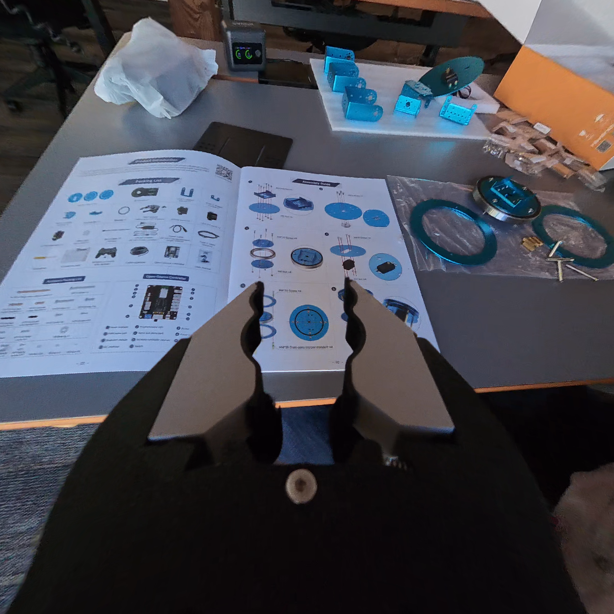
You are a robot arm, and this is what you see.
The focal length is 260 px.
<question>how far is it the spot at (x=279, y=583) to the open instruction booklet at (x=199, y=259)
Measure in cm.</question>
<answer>26.4 centimeters</answer>
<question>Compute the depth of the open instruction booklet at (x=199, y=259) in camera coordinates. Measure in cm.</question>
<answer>26.3 centimeters</answer>
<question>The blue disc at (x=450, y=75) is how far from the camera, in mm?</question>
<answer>498 millimeters</answer>
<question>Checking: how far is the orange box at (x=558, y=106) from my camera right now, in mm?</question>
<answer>489 millimeters</answer>
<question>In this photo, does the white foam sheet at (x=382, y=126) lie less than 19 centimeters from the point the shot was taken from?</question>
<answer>no</answer>
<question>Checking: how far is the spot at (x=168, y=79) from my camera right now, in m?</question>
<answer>0.375 meters</answer>
